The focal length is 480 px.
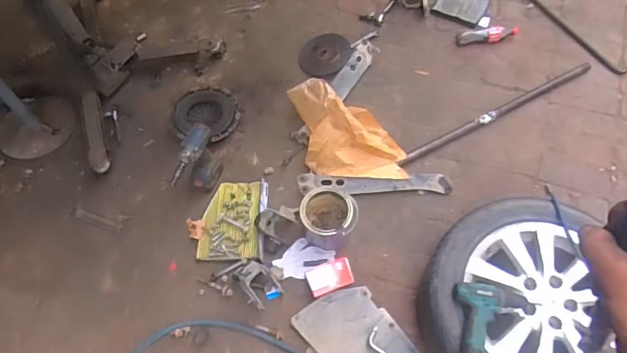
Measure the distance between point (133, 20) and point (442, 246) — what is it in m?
1.496

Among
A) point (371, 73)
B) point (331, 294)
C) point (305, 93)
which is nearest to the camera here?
point (331, 294)

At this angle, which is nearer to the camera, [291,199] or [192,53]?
[291,199]

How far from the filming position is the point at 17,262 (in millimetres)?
1512

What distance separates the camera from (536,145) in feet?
5.030

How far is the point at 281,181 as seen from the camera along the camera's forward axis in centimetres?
156.8

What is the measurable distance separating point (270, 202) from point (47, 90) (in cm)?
94.9

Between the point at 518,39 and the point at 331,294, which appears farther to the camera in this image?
the point at 518,39

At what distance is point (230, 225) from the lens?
1.477 m

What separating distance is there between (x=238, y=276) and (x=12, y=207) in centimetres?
83.4

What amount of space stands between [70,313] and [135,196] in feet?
1.277

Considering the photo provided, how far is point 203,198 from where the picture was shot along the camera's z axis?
1.537m

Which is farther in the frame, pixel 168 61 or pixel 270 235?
pixel 168 61

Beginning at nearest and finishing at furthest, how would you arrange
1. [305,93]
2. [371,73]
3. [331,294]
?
1. [331,294]
2. [305,93]
3. [371,73]

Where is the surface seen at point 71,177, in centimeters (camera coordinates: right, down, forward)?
(-80.4, 0.4, 160.7)

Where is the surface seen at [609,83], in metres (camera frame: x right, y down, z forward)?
(0.946, -0.297, 1.550)

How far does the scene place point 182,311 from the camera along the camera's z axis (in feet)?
4.659

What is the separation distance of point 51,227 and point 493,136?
1445mm

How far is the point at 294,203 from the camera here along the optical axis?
60.29 inches

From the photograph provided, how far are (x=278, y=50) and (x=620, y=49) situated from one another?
118.4cm

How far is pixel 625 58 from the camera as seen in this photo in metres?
1.608

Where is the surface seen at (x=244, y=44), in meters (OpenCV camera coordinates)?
(-0.263, -0.505, 1.849)

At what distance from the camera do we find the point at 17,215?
1587 mm
